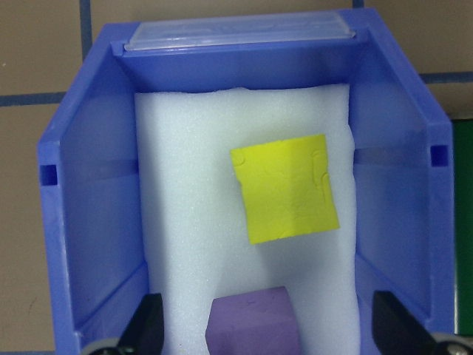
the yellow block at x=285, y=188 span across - 55 millimetres
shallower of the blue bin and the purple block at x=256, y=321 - The blue bin
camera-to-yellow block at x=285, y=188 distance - 214 millimetres
